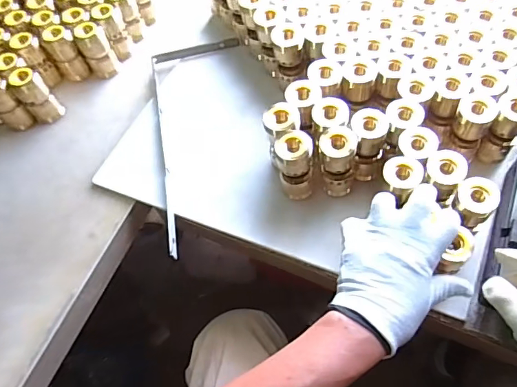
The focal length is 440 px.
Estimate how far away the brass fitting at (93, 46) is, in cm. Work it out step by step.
Endpoints: (81, 22), (111, 77)
True size ≈ 9.3 cm
Apparent size = sqrt((111 - 81)^2 + (77 - 22)^2) = 63 px
Depth = focal length * true size / apparent size = 440 * 9.3 / 63 = 65.0 cm
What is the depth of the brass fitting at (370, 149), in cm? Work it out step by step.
Endpoints: (365, 107), (371, 180)
True size ≈ 8.9 cm
Apparent size = sqrt((371 - 365)^2 + (180 - 107)^2) = 73 px
Depth = focal length * true size / apparent size = 440 * 8.9 / 73 = 53.6 cm
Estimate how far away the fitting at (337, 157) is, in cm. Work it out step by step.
Endpoints: (339, 126), (334, 197)
True size ≈ 8.6 cm
Apparent size = sqrt((339 - 334)^2 + (197 - 126)^2) = 71 px
Depth = focal length * true size / apparent size = 440 * 8.6 / 71 = 53.3 cm
